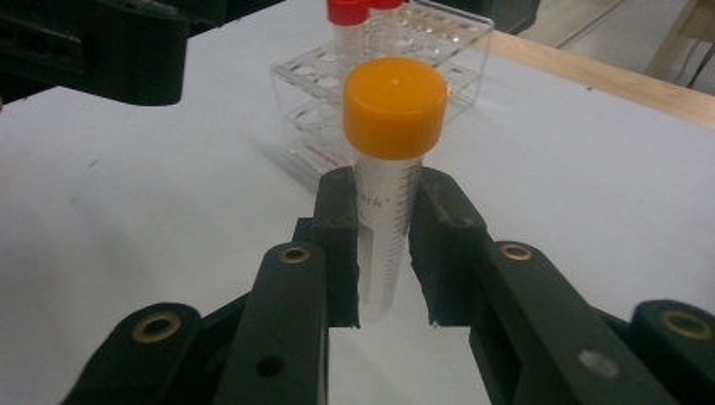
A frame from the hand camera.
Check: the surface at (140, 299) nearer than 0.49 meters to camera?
yes

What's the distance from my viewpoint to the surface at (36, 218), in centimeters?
25.5 centimeters

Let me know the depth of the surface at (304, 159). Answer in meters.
0.284 meters

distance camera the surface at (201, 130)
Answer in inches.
12.5 inches

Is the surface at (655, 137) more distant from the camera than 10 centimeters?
yes

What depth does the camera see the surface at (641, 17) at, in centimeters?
202.3 centimeters

